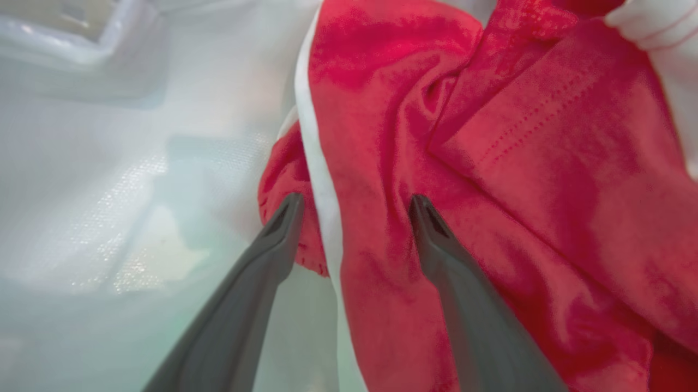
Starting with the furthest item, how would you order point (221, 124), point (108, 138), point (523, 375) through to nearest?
point (221, 124)
point (108, 138)
point (523, 375)

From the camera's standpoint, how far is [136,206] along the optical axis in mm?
107

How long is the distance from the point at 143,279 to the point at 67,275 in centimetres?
2.7

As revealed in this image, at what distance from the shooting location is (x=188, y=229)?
0.390 ft

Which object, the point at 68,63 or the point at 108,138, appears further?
the point at 108,138

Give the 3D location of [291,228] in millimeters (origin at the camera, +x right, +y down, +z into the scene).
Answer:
(-19, 13, 87)

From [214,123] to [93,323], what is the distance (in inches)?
3.80

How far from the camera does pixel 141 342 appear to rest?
0.108 m

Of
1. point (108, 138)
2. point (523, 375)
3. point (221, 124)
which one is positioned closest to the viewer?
point (523, 375)

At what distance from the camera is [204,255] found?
0.122 m

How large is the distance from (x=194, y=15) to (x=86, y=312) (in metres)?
0.122

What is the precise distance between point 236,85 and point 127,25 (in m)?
0.043

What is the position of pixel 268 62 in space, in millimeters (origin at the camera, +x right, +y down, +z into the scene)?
(-33, -51, 108)

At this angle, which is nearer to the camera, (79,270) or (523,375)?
(523,375)

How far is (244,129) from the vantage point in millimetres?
120

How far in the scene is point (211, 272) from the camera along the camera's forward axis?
0.122m

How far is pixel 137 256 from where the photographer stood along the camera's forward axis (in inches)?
4.34

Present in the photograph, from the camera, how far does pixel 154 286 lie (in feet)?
0.370

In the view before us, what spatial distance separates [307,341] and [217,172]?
0.096m

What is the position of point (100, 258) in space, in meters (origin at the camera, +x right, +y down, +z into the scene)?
(-0.102, 0.029, 0.104)

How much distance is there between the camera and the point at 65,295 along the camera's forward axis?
0.099 m

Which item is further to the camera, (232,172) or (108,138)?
(232,172)
